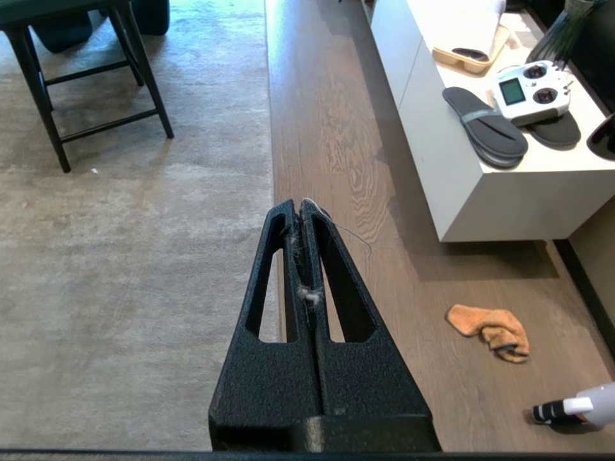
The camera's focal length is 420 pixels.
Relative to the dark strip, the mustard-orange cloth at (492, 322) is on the right in the image.
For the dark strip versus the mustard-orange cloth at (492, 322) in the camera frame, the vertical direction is up.
